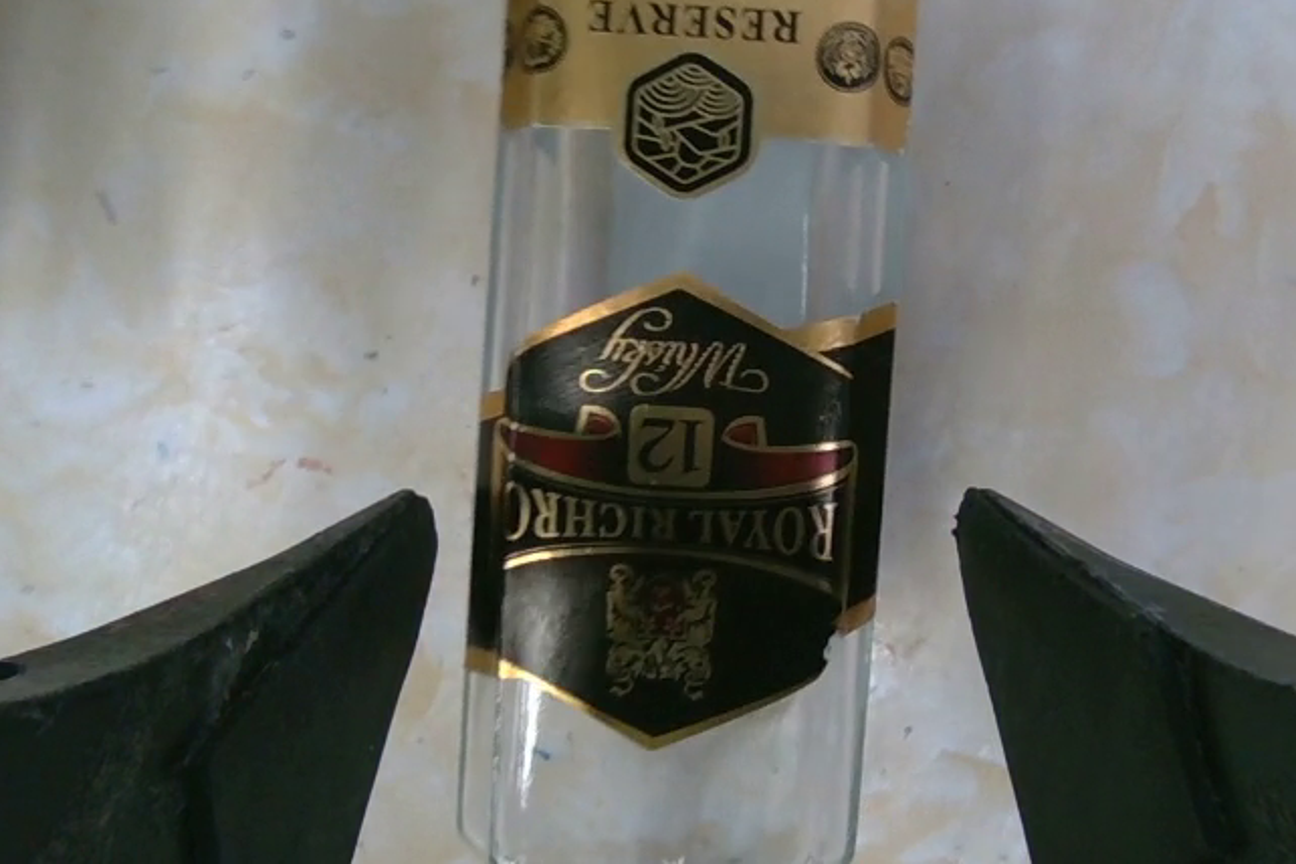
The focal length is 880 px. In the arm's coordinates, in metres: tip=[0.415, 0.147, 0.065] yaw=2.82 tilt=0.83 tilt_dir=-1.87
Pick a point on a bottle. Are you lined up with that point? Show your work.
Bottle: pixel (703, 202)
Where the gripper would land, going straight down: (696, 505)
Error right in the image ≈ 0.001 m
Error up in the image ≈ 0.047 m
Image right, in the arm's axes = (cos(yaw), sin(yaw)) = (cos(2.82), sin(2.82)) = (-0.949, 0.316)
Image up, in the arm's axes = (-sin(yaw), cos(yaw)) = (-0.316, -0.949)
Move = error right · image right + error up · image up = 0.001 · (-0.949, 0.316) + 0.047 · (-0.316, -0.949) = (-0.016, -0.044) m
New position = tip + move = (0.415, 0.147) + (-0.016, -0.044) = (0.399, 0.103) m
Distance to move = √((-0.016)² + (-0.044)²) = 0.047 m
Lined up (within 0.02 m)? 0.047 ≥ 0.02, so no
